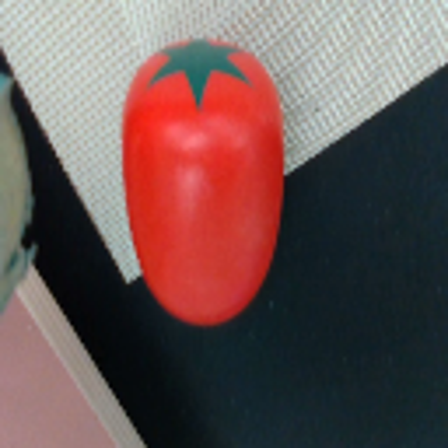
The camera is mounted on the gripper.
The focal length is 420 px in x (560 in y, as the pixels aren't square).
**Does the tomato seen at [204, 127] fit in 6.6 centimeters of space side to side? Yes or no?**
Yes.

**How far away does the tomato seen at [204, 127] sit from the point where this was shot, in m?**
0.107 meters.

